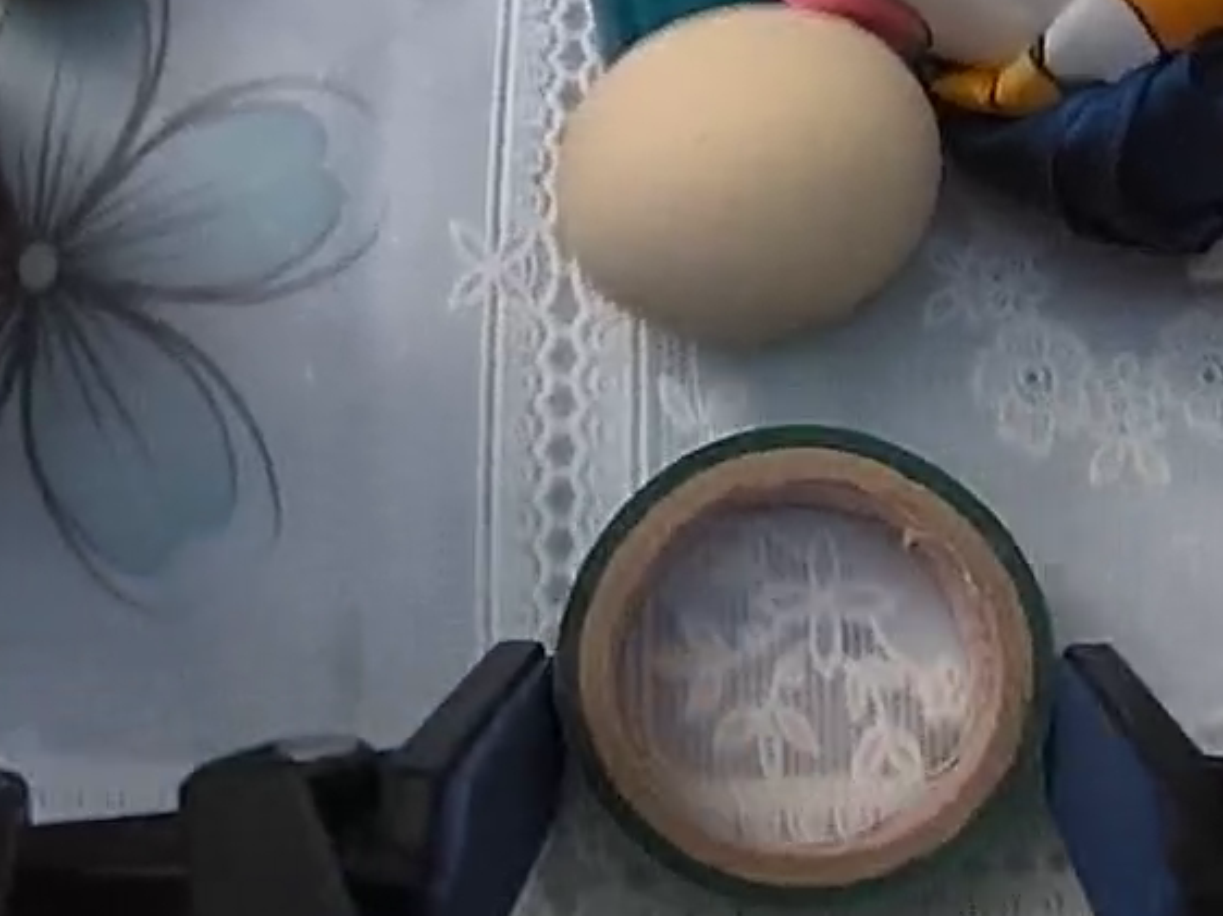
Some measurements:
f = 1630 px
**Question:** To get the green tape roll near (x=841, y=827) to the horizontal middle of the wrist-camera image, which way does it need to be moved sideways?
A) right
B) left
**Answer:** B

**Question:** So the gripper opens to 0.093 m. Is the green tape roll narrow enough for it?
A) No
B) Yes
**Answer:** B

